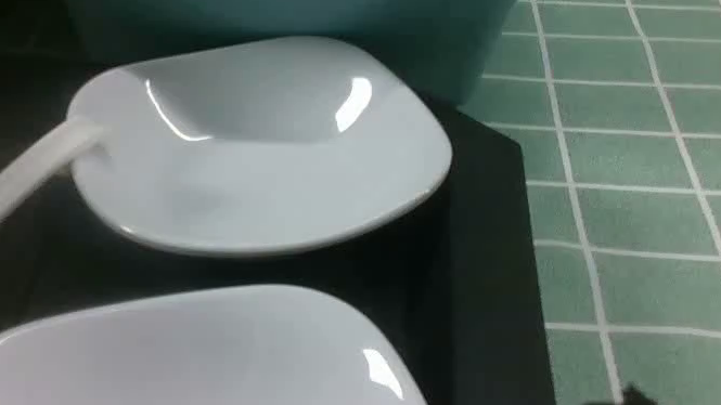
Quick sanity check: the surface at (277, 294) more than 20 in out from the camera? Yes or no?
No.
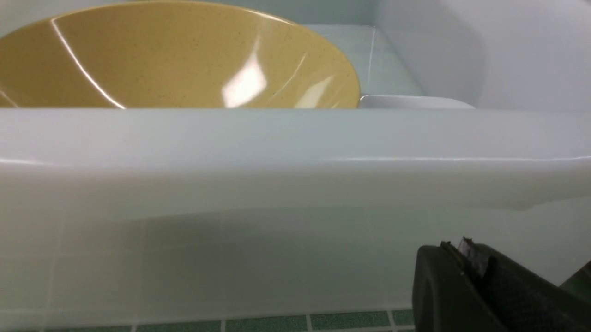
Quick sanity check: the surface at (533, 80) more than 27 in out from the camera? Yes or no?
No.
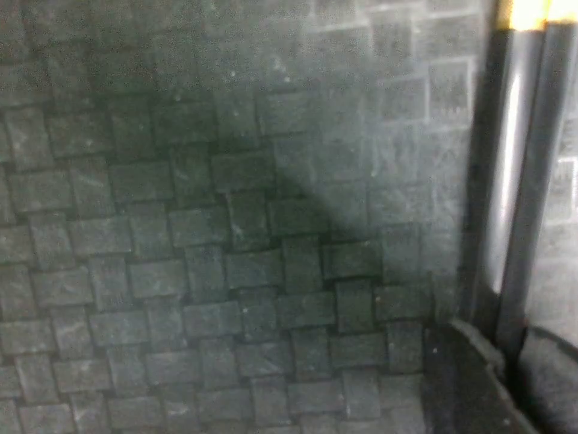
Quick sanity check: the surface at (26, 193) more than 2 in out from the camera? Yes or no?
Yes.
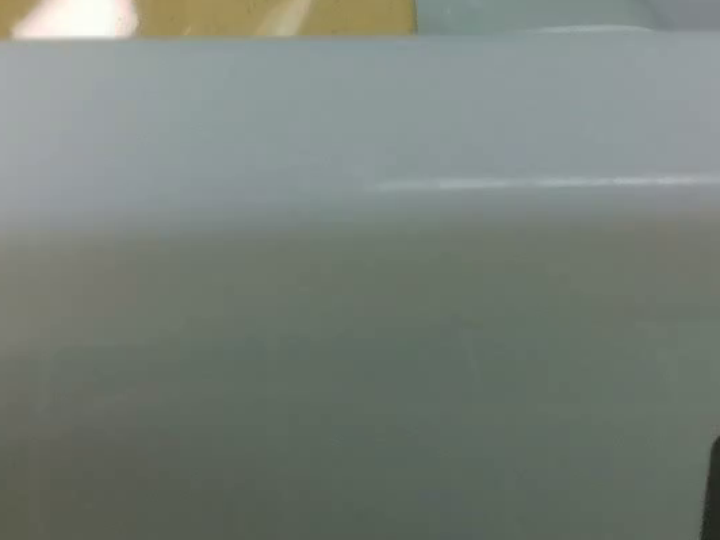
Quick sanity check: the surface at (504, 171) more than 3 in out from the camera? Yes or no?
Yes.
